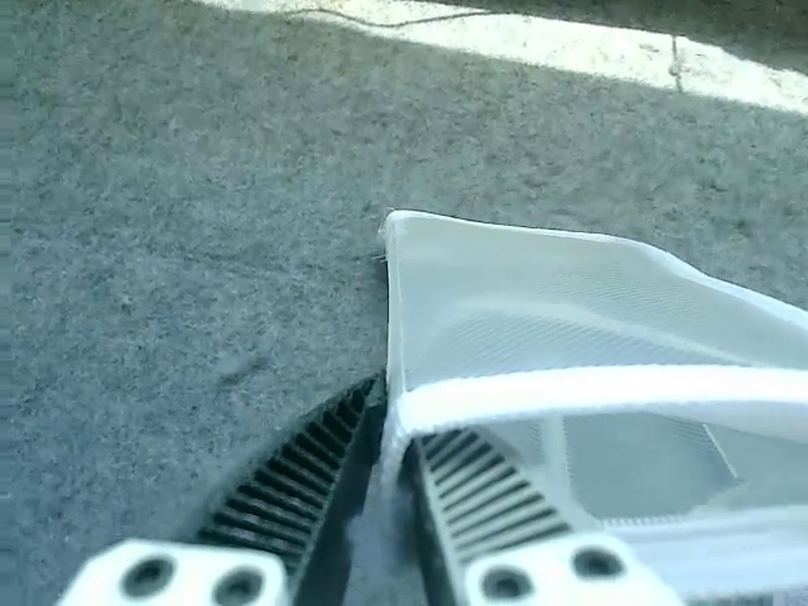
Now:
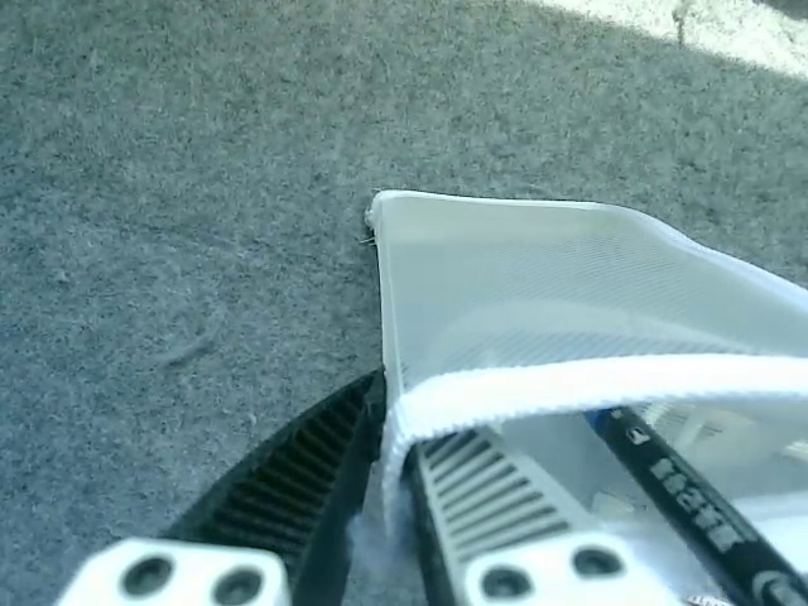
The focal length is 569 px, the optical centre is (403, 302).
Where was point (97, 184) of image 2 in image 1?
[167, 221]
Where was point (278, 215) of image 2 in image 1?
[332, 241]
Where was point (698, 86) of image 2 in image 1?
[704, 123]
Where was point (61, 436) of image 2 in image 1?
[105, 457]
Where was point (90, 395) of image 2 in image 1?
[140, 414]
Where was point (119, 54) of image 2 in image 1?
[194, 120]
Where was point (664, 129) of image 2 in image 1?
[680, 158]
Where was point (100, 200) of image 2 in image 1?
[168, 234]
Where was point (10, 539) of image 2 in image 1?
[36, 576]
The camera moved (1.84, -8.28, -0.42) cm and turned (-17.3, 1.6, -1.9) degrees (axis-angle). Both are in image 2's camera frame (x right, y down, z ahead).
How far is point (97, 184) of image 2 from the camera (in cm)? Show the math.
Match in image 1: (167, 221)
Lens distortion: small
Without the rotation = (167, 221) rotated by (17.3, -1.6, 1.9) degrees = (130, 20)
Parallax in y = 20 - 184 = -164 px
Pixels from centre = 20 - 302 = -282 px
Depth = (focal length * move down - pixels from centre * move ahead) / parallax = (569 * (-8.28) - (-282) * (-0.42)) / (-164) = (-4711.32 - 118.44) / (-164) = -4829.76 / (-164) = 29.4 cm
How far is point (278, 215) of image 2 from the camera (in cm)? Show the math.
Match in image 1: (332, 241)
Lens distortion: small
Without the rotation = (332, 241) rotated by (17.3, -1.6, 1.9) degrees = (314, 52)
Parallax in y = 52 - 215 = -163 px
Pixels from centre = 52 - 302 = -250 px
Depth = (focal length * move down - pixels from centre * move ahead) / parallax = (569 * (-8.28) - (-250) * (-0.42)) / (-163) = (-4711.32 - 105) / (-163) = -4816.32 / (-163) = 29.5 cm
